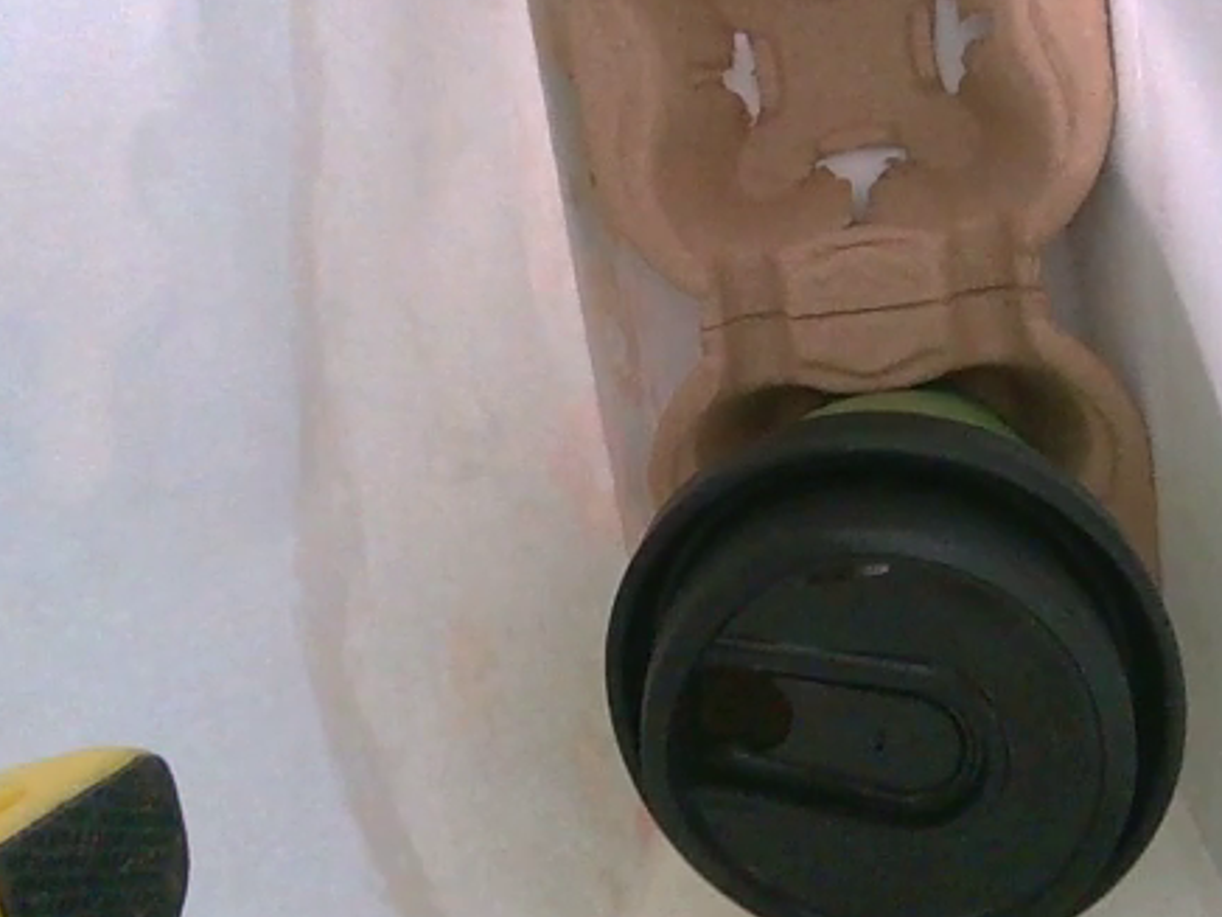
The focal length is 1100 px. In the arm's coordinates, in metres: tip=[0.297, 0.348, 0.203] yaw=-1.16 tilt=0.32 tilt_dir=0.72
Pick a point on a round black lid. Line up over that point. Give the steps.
Round black lid: at (895, 677)
Spot straight below the gripper: (754, 566)
Error right in the image ≈ 0.021 m
Error up in the image ≈ -0.015 m
Image right, in the arm's axes = (cos(yaw), sin(yaw)) = (cos(-1.16), sin(-1.16)) = (0.399, -0.917)
Image up, in the arm's axes = (-sin(yaw), cos(yaw)) = (0.917, 0.399)
Move = error right × image right + error up × image up = 0.021 × (0.399, -0.917) + (-0.015) × (0.917, 0.399) = (-0.005, -0.025) m
Goal = tip + move = (0.297, 0.348) + (-0.005, -0.025) = (0.292, 0.323) m
Length of the move = √((-0.005)² + (-0.025)²) = 0.025 m
Lined up to begin with (within 0.02 m)? 0.025 ≥ 0.02, so no
